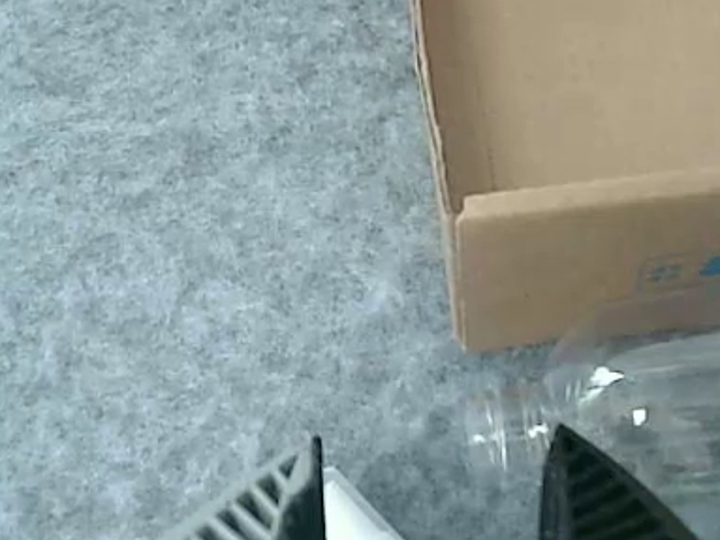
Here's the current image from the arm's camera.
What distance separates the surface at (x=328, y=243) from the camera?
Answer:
0.230 m.
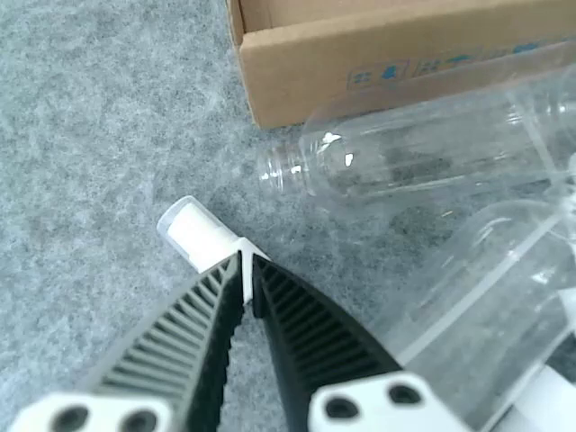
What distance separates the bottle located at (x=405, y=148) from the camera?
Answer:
0.150 m.
